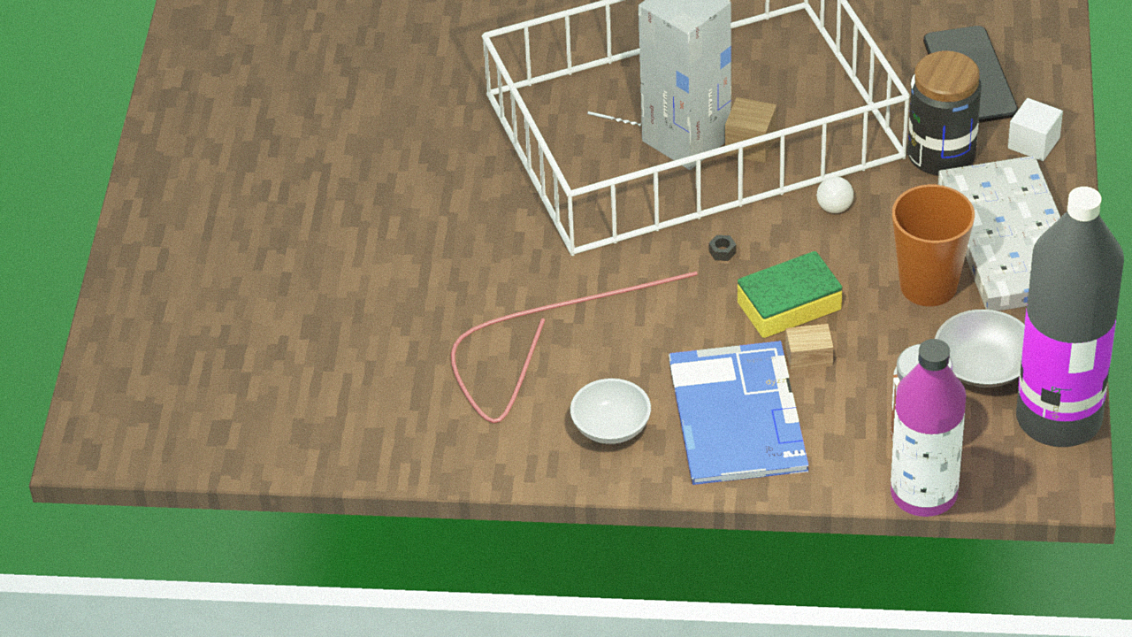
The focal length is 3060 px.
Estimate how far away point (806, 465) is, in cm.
308.3
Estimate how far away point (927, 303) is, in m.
3.235
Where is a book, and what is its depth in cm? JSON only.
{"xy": [738, 413], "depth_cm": 313.4}
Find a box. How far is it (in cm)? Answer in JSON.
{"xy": [684, 75], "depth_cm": 329.6}
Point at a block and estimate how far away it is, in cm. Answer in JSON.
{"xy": [809, 347], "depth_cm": 316.8}
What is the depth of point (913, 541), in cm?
385.5
